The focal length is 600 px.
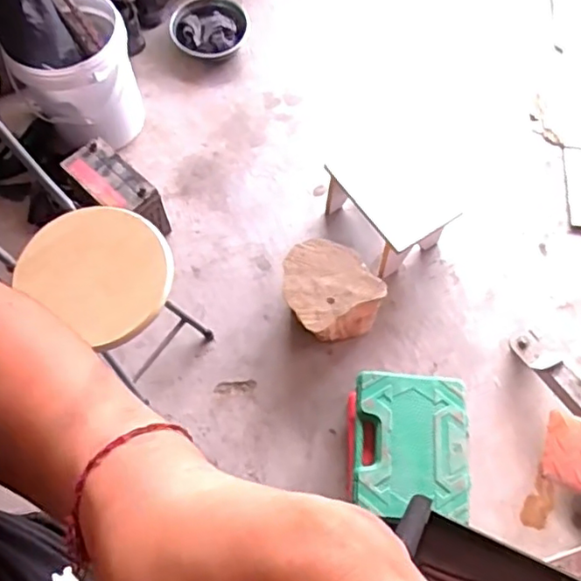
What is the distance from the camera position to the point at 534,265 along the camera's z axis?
1618 mm

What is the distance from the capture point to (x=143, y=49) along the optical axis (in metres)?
1.784

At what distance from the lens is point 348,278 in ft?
4.502

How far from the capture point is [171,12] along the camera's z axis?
172.3 cm

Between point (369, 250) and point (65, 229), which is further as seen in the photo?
point (369, 250)

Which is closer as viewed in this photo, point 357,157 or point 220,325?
point 220,325

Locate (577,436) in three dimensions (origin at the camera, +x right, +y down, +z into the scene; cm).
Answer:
(48.0, 24.3, 99.6)

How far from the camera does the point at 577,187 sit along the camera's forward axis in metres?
1.748

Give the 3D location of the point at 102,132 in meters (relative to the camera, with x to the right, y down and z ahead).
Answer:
(-0.497, -0.418, 1.578)

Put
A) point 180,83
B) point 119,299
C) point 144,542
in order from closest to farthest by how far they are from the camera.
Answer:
point 144,542, point 119,299, point 180,83

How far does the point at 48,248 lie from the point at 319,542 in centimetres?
107.0

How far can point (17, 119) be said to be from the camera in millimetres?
1632

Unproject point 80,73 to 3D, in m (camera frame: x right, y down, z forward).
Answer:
(-0.487, -0.504, 1.382)

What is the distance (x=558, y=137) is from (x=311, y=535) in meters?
1.988

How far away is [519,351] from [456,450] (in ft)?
1.142

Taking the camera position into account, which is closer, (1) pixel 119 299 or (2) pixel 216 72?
(1) pixel 119 299

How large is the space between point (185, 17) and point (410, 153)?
30.65 inches

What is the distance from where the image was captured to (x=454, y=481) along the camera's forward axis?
3.776 ft

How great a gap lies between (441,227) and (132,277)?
953mm

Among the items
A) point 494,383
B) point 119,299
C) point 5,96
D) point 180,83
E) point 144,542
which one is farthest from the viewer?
point 180,83

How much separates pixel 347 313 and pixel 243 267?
1.108 feet

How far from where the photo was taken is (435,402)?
1228mm

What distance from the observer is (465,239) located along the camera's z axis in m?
1.669
